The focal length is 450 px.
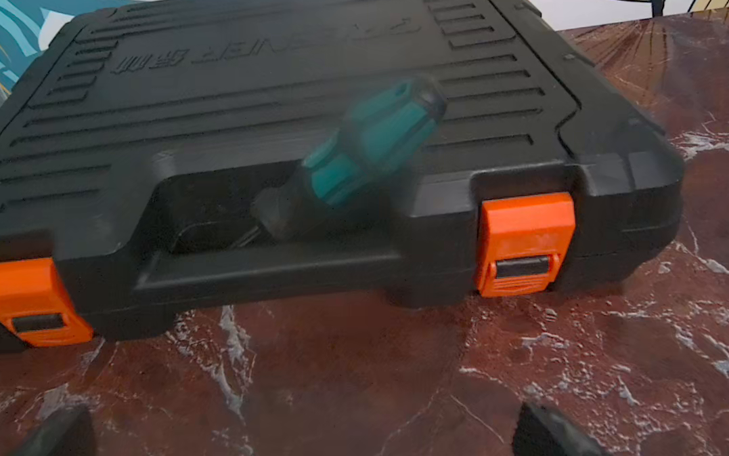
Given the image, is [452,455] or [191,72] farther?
[191,72]

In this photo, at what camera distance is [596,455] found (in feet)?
0.284

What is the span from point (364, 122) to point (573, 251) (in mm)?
108

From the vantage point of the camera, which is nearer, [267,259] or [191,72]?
[267,259]

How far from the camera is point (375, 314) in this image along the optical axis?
0.811ft

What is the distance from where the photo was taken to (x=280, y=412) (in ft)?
0.705

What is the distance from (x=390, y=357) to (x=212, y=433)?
88mm

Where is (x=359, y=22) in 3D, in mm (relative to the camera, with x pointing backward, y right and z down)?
(-301, -5, -133)

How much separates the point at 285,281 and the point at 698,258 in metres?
0.216

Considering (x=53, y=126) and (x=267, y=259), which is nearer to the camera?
(x=267, y=259)

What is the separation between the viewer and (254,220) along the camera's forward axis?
0.217 m

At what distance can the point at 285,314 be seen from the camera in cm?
24.8

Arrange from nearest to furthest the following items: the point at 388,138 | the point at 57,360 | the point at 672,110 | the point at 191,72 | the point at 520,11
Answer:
the point at 388,138
the point at 57,360
the point at 191,72
the point at 520,11
the point at 672,110

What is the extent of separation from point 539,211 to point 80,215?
0.199 m

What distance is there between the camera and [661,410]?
217 millimetres

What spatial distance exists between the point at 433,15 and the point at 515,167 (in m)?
0.150

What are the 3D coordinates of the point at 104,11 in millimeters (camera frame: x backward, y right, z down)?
(-343, -222, -172)

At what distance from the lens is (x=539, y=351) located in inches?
9.19

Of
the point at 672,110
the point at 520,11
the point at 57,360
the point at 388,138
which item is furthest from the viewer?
the point at 672,110

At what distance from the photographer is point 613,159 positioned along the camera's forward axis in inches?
7.95

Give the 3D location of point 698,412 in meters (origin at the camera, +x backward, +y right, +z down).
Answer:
(-0.217, 0.133, 0.068)

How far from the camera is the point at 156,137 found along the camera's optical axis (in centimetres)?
22.3

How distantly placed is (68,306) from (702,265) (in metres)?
0.314
